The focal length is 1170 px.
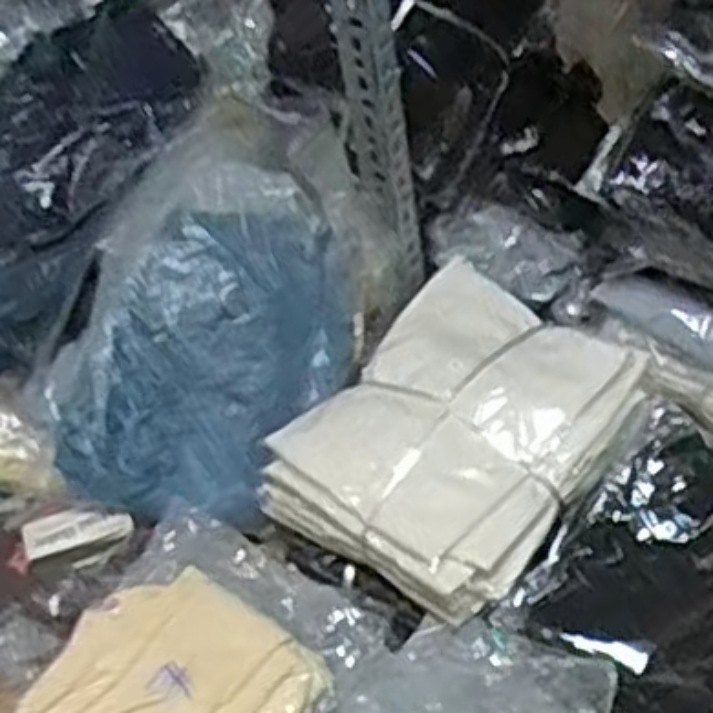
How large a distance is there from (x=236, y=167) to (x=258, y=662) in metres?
0.441

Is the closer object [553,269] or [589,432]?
[589,432]

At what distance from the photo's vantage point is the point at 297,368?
1.058 meters

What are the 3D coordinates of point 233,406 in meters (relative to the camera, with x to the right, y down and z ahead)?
(-0.107, 0.045, 1.033)

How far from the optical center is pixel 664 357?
970 millimetres

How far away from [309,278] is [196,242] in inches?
4.14

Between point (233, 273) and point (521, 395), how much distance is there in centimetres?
27.4

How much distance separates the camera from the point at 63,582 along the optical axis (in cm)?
99.6

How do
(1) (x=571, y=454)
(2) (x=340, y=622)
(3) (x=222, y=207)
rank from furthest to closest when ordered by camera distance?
(3) (x=222, y=207)
(1) (x=571, y=454)
(2) (x=340, y=622)

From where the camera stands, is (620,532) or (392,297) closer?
(620,532)

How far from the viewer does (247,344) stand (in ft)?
3.403

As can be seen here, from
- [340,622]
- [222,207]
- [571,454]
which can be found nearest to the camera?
[340,622]

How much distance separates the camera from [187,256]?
1020 millimetres

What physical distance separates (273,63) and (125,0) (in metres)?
0.219

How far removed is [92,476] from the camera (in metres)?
0.990

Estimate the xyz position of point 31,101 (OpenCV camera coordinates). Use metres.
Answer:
(-0.274, -0.215, 1.039)

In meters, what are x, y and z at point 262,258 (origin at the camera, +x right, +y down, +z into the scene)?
(-0.081, -0.085, 1.043)

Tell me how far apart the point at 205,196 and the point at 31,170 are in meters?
0.150

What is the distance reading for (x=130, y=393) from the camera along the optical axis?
1.008 meters

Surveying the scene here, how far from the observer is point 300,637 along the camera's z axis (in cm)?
83.7

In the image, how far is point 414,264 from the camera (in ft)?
3.516

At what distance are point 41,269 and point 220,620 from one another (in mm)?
385

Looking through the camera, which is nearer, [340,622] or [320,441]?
[340,622]
